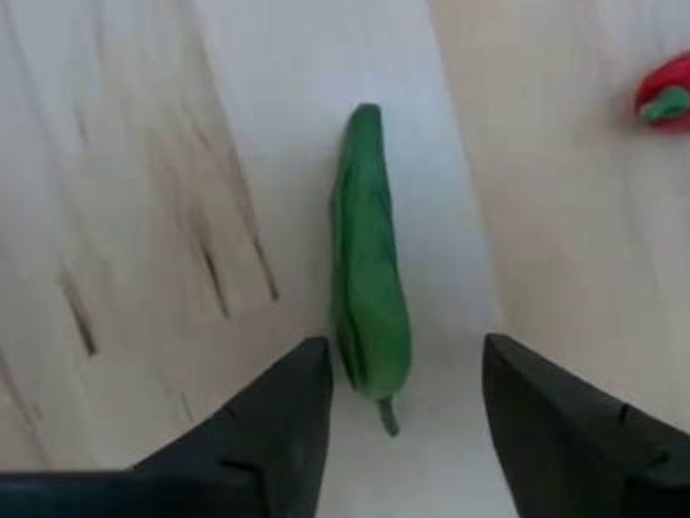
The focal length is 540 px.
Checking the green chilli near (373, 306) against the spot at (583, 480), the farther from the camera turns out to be the green chilli near (373, 306).
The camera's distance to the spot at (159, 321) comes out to 10.4 centimeters.
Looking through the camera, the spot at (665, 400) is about 11.8 centimeters away.
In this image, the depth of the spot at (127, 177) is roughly 10.1 centimeters.
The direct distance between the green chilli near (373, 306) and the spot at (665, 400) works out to 7.4 centimeters.
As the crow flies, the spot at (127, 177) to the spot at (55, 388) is 4.2 centimeters.
